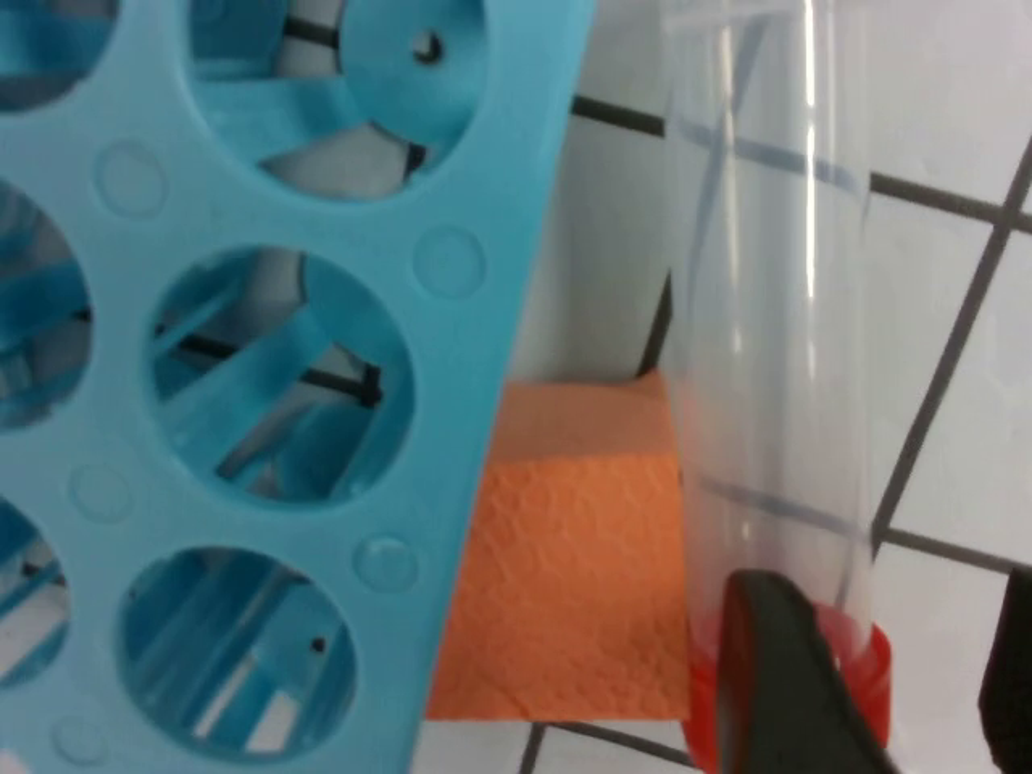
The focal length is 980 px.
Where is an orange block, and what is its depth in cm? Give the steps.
Position in the image: (568, 628)
Edge pixels: (554, 385), (559, 719)
Span in the image = √((559 - 554)² + (719 - 385)²) = 334 px
Physical span ≈ 4.1 cm
Distance from the camera = focal length · physical span / span in the image = 980 · 4.1 / 334 = 12.0 cm
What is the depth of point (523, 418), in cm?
12.0
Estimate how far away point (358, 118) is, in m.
0.131
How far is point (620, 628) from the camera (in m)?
0.112
